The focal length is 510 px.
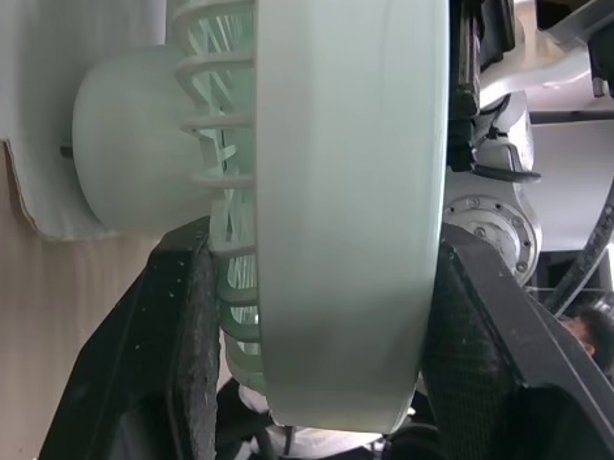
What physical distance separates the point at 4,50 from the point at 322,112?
0.08 m

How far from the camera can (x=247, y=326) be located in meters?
0.08

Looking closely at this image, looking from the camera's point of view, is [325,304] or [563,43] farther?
[563,43]

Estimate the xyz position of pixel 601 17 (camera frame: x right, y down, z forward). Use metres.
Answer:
(0.103, -0.074, 0.177)

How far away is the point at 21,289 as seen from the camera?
114 millimetres

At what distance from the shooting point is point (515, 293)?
2.59 inches

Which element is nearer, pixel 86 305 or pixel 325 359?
pixel 325 359

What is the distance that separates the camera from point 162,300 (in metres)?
0.07

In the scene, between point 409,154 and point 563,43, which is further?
point 563,43

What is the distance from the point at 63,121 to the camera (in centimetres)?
12.8

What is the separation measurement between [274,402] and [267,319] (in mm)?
17

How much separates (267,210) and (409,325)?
0.03 metres

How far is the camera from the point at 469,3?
0.614 ft

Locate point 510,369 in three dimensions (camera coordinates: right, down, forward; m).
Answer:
(0.023, 0.015, 0.059)

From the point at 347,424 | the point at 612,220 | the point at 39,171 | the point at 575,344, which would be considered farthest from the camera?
the point at 612,220

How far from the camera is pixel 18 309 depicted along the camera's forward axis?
11.4 centimetres

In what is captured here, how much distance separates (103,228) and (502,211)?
0.629ft

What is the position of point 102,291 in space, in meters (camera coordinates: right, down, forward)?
(-0.061, 0.018, 0.151)

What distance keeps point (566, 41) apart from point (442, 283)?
0.16 metres

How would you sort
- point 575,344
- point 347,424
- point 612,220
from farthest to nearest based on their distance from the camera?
point 612,220, point 347,424, point 575,344

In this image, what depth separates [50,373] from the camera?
4.93 inches

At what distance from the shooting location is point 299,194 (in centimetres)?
6.5
